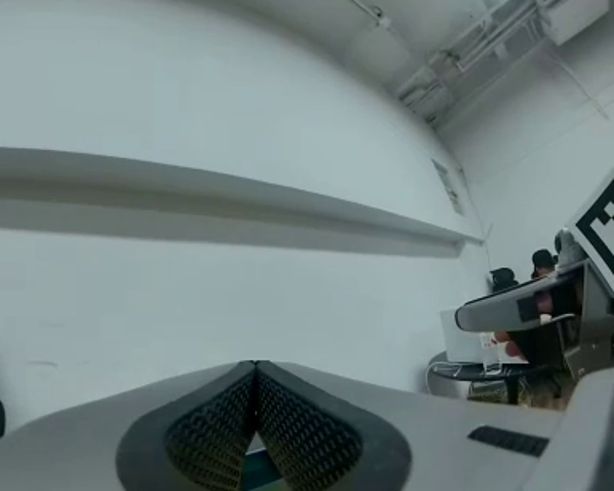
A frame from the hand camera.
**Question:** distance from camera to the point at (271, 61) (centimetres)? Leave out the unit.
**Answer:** 114

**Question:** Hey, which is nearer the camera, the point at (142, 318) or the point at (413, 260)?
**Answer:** point at (142, 318)

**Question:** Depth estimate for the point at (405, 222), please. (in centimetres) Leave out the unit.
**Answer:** 139

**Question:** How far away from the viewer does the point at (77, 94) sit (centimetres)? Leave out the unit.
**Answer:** 43

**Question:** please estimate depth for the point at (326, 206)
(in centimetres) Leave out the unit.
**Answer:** 100

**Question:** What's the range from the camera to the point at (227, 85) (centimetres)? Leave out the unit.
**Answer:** 82

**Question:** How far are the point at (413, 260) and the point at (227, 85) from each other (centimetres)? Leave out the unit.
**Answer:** 142

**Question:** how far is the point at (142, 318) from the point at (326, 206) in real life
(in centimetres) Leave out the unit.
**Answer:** 78

